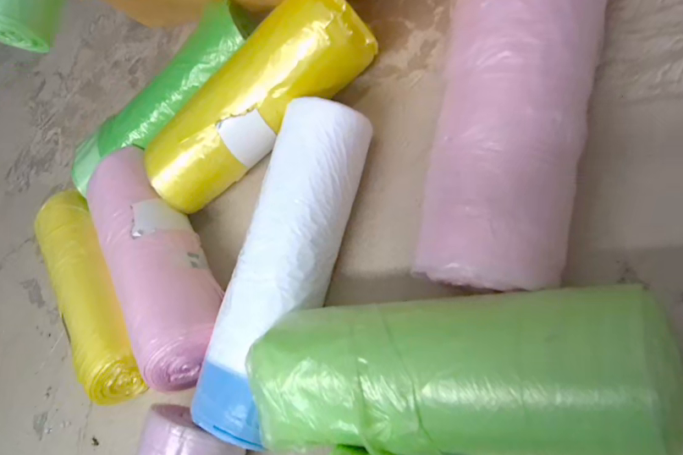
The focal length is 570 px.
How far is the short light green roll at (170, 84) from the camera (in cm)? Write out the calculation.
Actual size: about 14.9 cm
Edges: (77, 187), (240, 7)
Size in the image = sqrt((240 - 77)^2 + (187 - 7)^2) = 243 px
Depth = focal length * actual size / size in the image = 570 * 14.9 / 243 = 35.0 cm
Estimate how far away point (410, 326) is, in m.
0.197
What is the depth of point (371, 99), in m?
0.292
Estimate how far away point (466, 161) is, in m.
0.202
